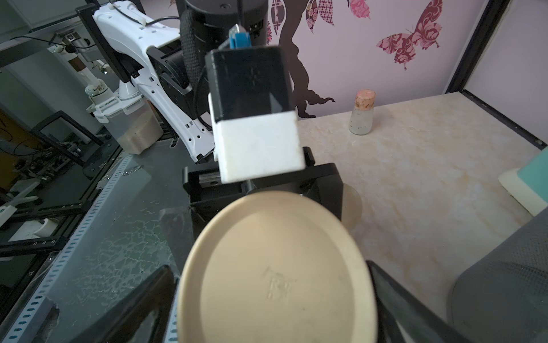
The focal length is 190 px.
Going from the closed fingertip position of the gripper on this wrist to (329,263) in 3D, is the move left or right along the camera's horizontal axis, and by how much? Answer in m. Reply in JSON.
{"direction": "right", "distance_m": 0.027}

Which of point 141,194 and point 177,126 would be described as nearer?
point 177,126

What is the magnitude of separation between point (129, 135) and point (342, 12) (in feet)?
2.583

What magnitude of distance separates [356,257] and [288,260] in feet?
0.098

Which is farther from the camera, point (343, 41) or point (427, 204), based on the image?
point (343, 41)

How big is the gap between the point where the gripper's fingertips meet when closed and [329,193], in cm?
7.0

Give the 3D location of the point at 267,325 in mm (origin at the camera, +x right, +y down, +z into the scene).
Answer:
(0, 60, 76)

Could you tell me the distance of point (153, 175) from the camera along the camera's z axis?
25.59 inches

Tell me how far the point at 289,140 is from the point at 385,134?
612 mm

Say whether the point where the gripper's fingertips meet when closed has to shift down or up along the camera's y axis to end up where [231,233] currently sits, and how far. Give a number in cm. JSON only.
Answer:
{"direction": "up", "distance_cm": 2.2}

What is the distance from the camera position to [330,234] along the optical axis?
0.293 ft

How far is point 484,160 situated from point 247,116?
0.651m

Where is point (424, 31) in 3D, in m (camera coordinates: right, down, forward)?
(0.457, -0.362, 0.556)

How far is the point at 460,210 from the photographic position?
1.294 ft

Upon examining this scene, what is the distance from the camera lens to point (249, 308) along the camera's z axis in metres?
0.078

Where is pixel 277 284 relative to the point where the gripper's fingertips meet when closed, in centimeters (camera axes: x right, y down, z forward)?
(0.4, -0.3, -1.4)

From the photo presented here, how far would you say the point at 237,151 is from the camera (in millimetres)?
66

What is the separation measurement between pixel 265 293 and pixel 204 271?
0.090 ft

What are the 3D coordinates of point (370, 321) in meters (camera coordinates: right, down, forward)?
(0.041, 0.057, 0.075)

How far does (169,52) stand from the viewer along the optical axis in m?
0.247

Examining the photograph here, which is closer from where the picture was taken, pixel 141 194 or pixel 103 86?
pixel 141 194

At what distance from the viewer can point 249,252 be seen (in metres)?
0.085

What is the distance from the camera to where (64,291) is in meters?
0.445

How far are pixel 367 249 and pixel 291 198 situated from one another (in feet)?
1.219

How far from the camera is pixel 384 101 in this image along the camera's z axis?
27.67 inches

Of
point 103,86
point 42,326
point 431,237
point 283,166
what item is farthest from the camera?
point 103,86

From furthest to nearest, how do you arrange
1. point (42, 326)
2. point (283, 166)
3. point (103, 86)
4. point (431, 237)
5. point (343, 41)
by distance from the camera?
1. point (103, 86)
2. point (343, 41)
3. point (42, 326)
4. point (431, 237)
5. point (283, 166)
